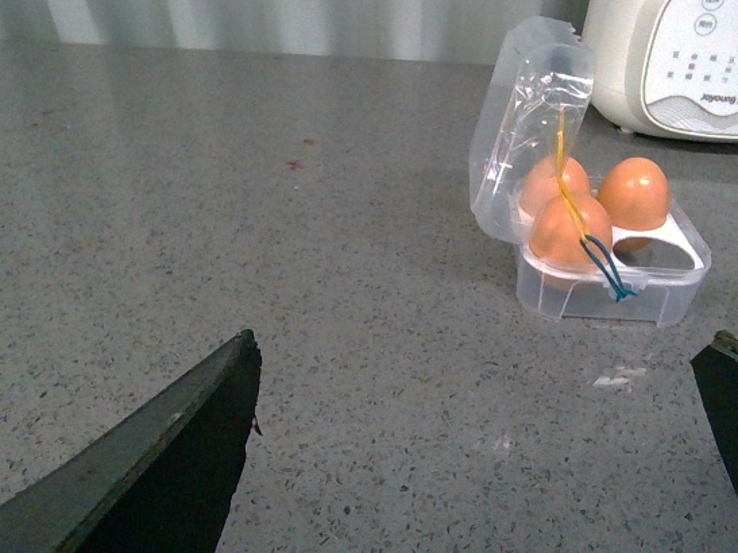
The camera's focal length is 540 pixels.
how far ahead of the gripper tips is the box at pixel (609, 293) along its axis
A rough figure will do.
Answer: 14 cm from the fingertips.
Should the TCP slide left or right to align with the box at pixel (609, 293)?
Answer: I'd say right.
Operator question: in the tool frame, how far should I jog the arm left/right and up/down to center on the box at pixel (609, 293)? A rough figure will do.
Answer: Shift 8 cm right and 9 cm down.
